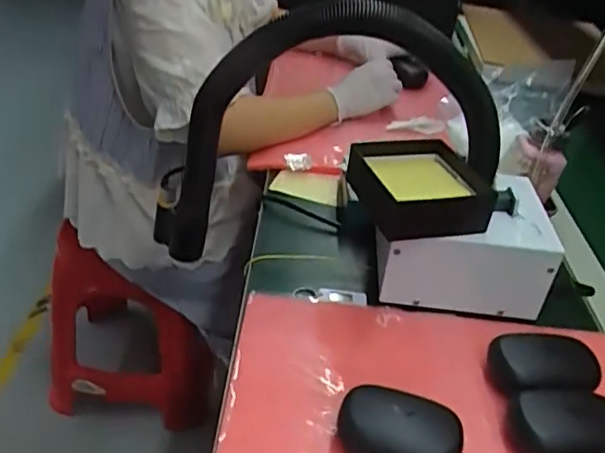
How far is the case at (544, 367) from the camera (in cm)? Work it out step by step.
Endpoints: (487, 364), (597, 360)
Actual span ≈ 9.1 cm
Span in pixels = sqrt((597 - 487)^2 + (364 - 360)^2) = 110 px
Focal length ≈ 590 px
Distance from the camera = focal length * actual span / span in pixels = 590 * 9.1 / 110 = 48.8 cm
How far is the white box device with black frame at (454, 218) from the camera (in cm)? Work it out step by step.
Endpoints: (375, 237), (559, 238)
Actual span ≈ 17.8 cm
Span in pixels = sqrt((559 - 375)^2 + (238 - 237)^2) = 184 px
Distance from the camera = focal length * actual span / span in pixels = 590 * 17.8 / 184 = 57.1 cm
